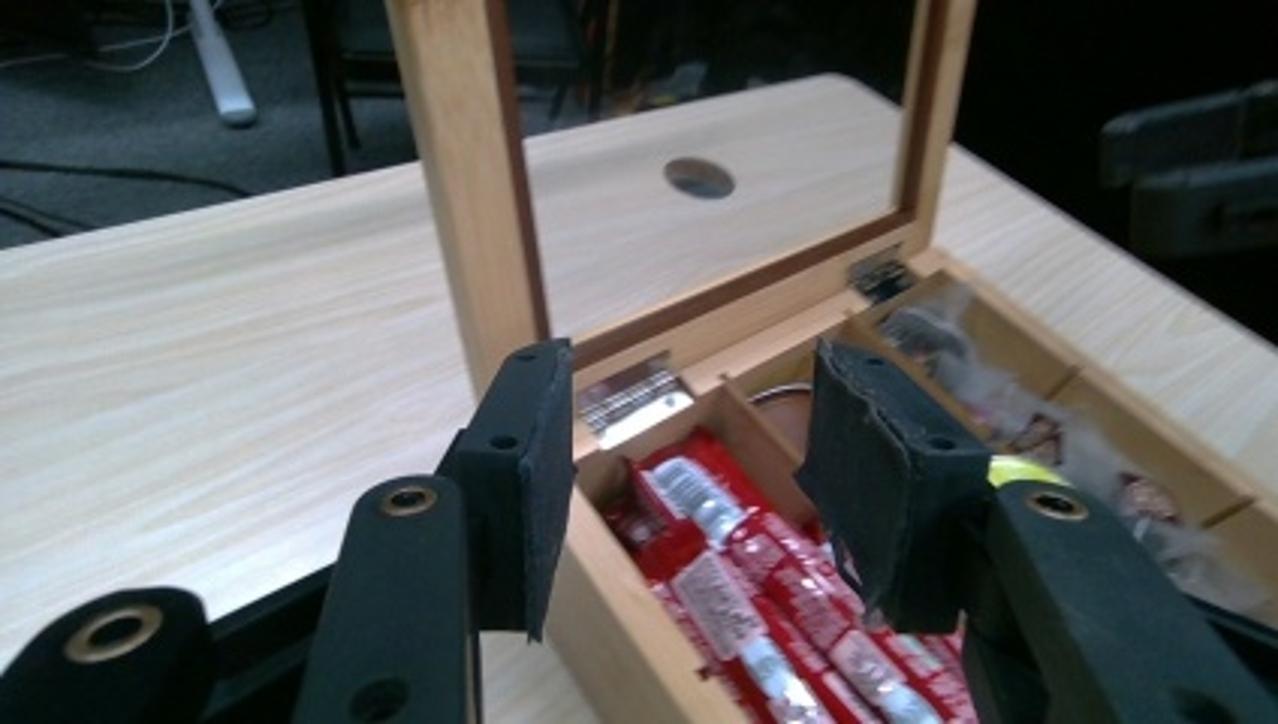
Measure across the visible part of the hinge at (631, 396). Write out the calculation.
Real span ~ 1.9 cm
Endpoints: (619, 372), (646, 426)
Span in pixels = sqrt((646 - 619)**2 + (426 - 372)**2) = 60 px
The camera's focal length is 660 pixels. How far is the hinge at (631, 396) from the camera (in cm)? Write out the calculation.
Depth = focal length * real span / span in pixels = 660 * 1.9 / 60 = 20.9 cm
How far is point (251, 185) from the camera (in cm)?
130.8
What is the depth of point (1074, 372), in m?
0.266
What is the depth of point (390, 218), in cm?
36.4
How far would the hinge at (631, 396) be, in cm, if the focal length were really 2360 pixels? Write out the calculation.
Depth = focal length * real span / span in pixels = 2360 * 1.9 / 60 = 74.7 cm
